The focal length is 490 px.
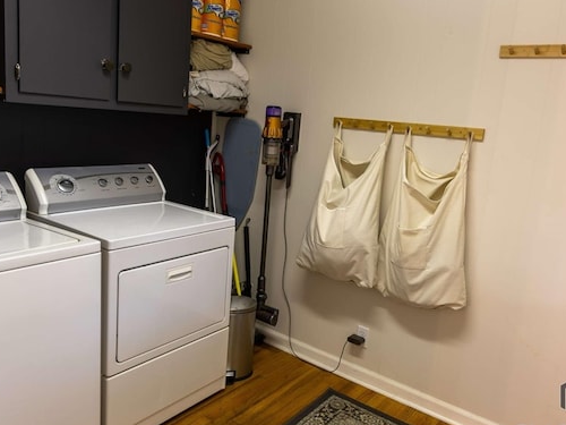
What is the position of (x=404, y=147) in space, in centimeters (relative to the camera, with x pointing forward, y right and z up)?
(228, 57, 30)

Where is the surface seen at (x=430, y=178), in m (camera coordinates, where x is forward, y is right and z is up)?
(2.20, 0.67, 0.15)

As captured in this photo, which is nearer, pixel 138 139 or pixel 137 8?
pixel 137 8

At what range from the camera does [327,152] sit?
8.50 feet

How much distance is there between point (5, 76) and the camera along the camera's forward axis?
178 centimetres

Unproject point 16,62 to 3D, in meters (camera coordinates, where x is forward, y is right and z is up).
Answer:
(1.79, -0.97, 0.55)

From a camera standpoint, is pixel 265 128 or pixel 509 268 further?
pixel 265 128

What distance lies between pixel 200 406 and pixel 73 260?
3.46 ft

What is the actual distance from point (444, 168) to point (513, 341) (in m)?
0.82

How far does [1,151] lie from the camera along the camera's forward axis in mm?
2084

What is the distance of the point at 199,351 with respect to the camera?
2.27m

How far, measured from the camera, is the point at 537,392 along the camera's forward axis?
6.91 ft

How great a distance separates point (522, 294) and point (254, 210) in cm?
153

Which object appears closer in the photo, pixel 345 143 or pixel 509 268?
pixel 509 268

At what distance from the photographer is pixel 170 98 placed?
237 centimetres

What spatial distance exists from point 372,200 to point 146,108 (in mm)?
1155

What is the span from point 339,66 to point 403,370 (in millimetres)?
1580

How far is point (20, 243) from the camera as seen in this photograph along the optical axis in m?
1.68

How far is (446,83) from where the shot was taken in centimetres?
219

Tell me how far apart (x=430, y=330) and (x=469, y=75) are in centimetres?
120

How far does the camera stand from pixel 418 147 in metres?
2.28
